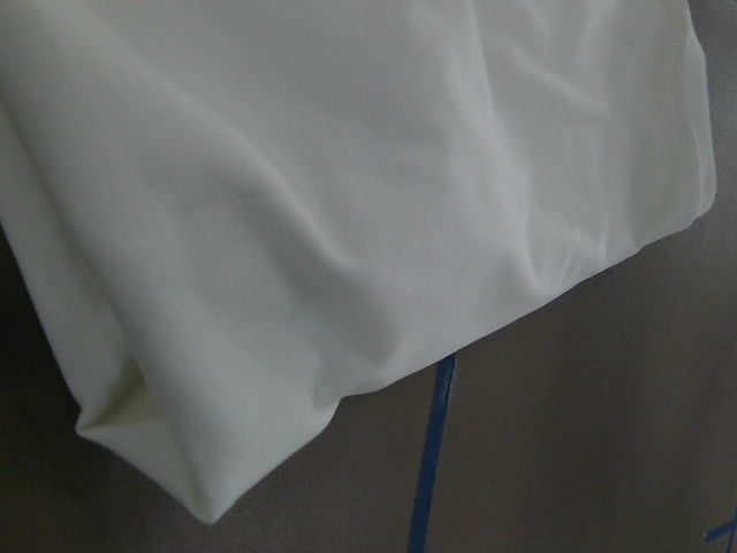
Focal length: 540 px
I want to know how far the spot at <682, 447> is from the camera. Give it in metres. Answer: roughly 0.436 m
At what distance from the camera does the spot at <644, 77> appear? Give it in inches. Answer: roughly 12.3 in
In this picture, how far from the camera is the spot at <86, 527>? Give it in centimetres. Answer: roughly 17.0 cm
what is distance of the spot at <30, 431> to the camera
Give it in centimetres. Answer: roughly 15.6 cm
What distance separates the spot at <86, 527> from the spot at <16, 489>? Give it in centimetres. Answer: roughly 2.6 cm
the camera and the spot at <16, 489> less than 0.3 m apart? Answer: yes
